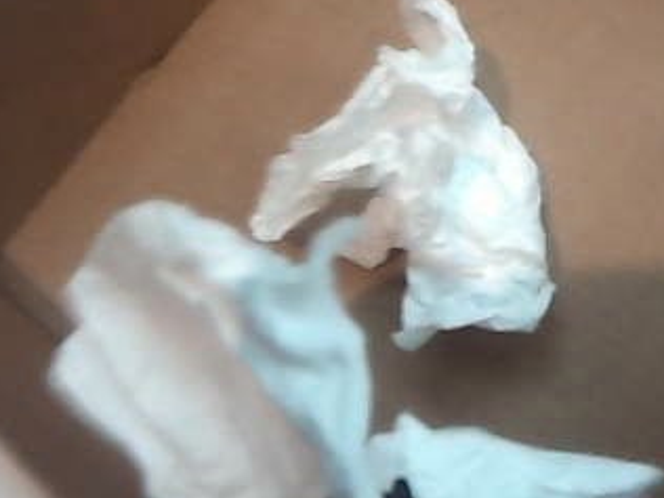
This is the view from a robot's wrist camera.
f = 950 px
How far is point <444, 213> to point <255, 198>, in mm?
~73 millimeters
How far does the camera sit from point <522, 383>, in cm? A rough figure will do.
~20 centimeters
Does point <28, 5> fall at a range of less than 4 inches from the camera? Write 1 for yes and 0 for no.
0
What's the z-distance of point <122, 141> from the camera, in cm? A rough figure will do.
~26 centimeters
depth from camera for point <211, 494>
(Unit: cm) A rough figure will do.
~12 centimeters
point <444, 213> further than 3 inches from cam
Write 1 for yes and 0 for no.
1
